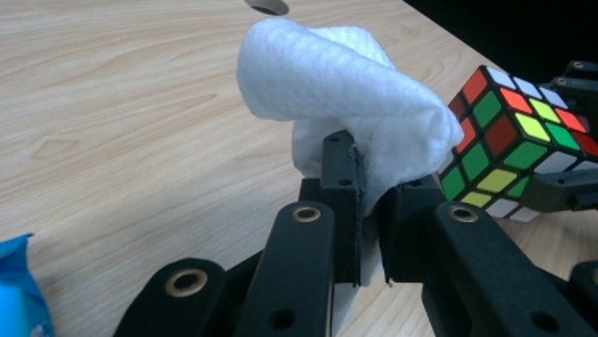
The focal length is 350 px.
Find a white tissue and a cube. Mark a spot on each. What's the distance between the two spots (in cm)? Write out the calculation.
White tissue: at (321, 80), depth ≈ 9.3 cm
Cube: at (527, 138), depth ≈ 14.6 cm
Difference across the image ≈ 8.7 cm
Depth difference = 14.6 - 9.3 = 5.3 cm
Distance = √(difference across the image² + depth difference²) = √(8.7² + 5.3²) = 10.2 cm
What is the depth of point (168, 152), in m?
0.207
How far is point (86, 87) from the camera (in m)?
0.220
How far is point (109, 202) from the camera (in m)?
0.175
